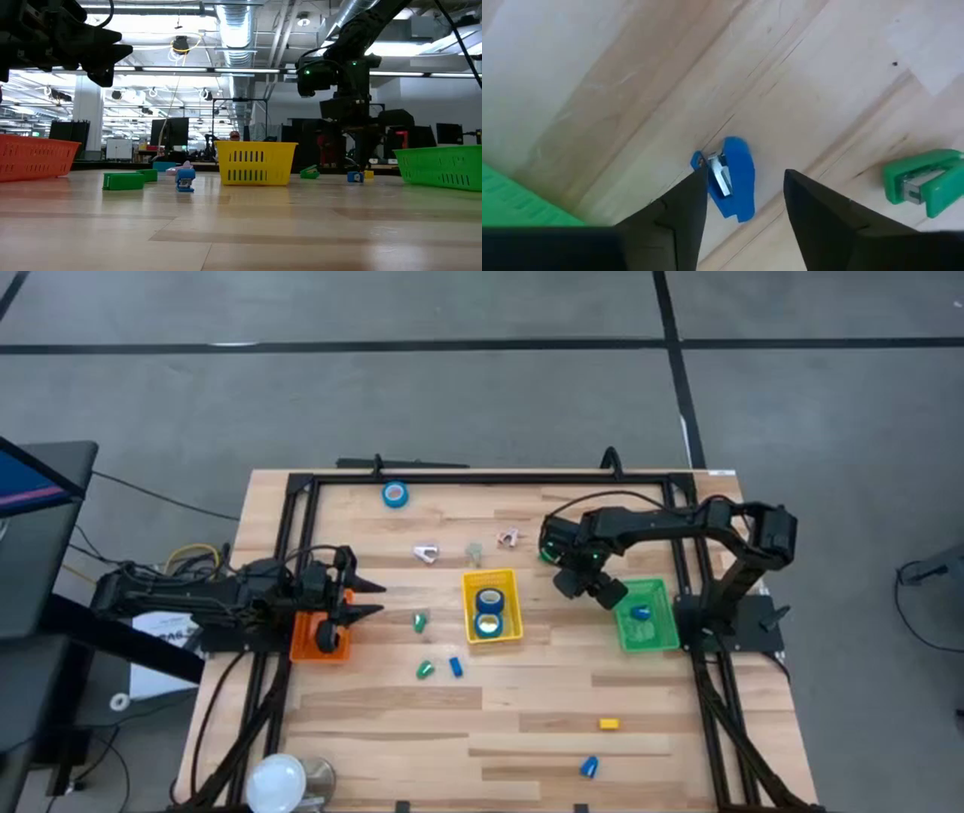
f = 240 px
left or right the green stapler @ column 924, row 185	Right.
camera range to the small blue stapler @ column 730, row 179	11 centimetres.
